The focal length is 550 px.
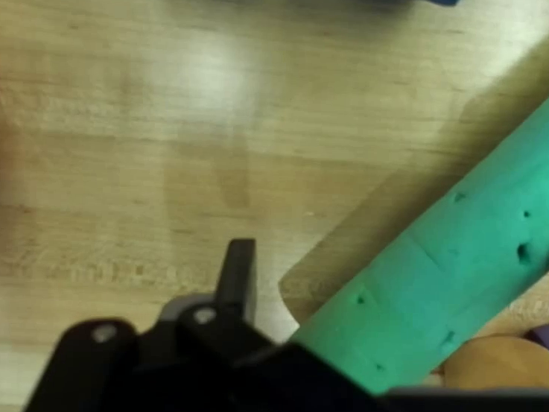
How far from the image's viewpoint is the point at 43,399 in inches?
3.56

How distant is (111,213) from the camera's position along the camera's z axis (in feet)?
0.596

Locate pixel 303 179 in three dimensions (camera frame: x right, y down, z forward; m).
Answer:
(0.010, -0.009, 0.178)

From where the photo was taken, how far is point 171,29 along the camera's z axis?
0.536 ft

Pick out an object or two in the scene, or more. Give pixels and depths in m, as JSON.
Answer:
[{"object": "long cylinder", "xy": [521, 211], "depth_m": 0.142}]

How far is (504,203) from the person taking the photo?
0.470 ft

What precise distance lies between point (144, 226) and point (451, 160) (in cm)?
10.3

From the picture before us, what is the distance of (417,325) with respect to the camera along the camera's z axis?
0.154 metres

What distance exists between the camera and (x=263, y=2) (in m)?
0.161

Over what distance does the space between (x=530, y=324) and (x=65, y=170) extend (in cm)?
17.0

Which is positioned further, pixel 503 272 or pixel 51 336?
pixel 51 336

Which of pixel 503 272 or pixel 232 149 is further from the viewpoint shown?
pixel 232 149

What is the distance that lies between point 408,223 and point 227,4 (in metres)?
0.091

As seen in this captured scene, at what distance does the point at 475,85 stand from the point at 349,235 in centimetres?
6.3

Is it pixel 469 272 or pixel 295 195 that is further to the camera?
pixel 295 195

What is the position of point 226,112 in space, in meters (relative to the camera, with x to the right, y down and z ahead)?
(-0.015, -0.029, 0.171)

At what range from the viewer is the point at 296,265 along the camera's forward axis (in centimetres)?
18.8

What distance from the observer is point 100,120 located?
0.172m
